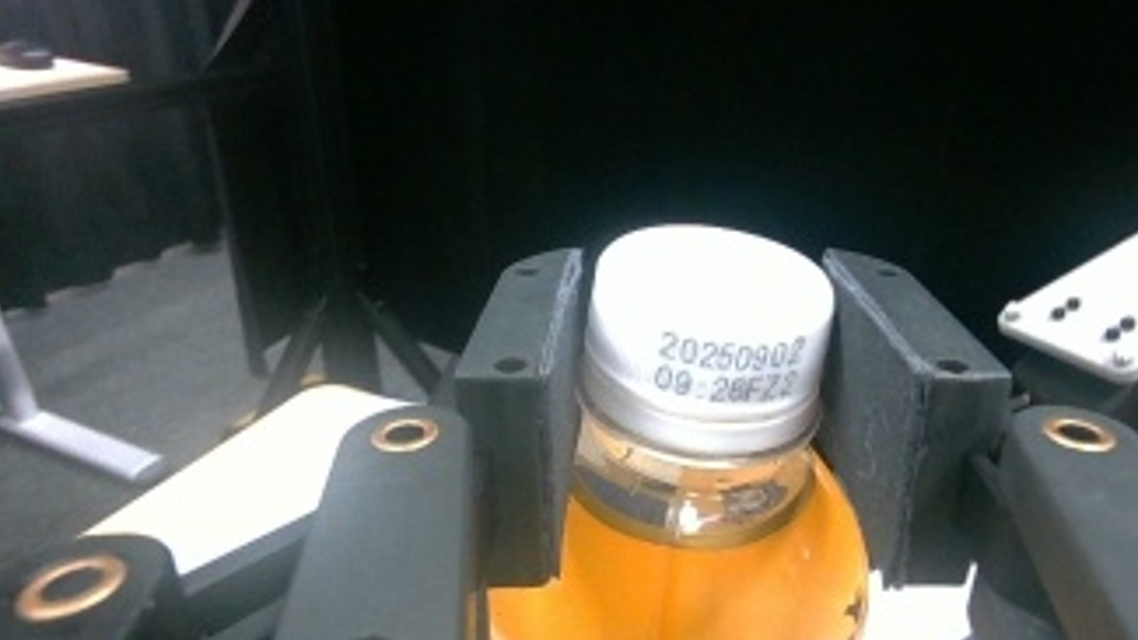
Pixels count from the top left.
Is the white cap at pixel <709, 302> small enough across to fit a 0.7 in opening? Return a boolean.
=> false
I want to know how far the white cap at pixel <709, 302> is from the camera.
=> 9.3 cm
